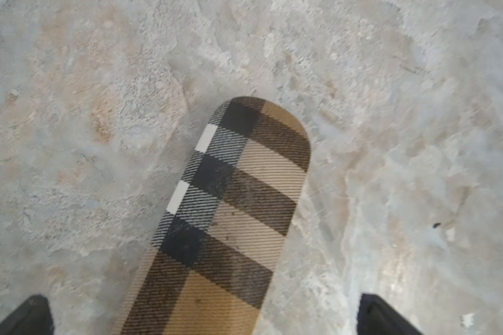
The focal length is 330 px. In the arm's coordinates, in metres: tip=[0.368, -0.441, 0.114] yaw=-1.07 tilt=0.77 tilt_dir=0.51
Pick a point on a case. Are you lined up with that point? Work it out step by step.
Case: pixel (227, 228)
Where the gripper would land, going straight down: (208, 278)
Gap right in the image ≈ 0.009 m
Gap up in the image ≈ 0.021 m
Image right, in the arm's axes = (cos(yaw), sin(yaw)) = (cos(-1.07), sin(-1.07)) = (0.480, -0.877)
Image up, in the arm's axes = (-sin(yaw), cos(yaw)) = (0.877, 0.480)
Move = gap right × image right + gap up × image up = 0.009 × (0.480, -0.877) + 0.021 × (0.877, 0.480) = (0.023, 0.002) m
New position = tip + move = (0.368, -0.441) + (0.023, 0.002) = (0.391, -0.439) m
Length of the move = √(0.023² + 0.002²) = 0.023 m
Lined up (within 0.02 m)? 0.023 ≥ 0.02, so no
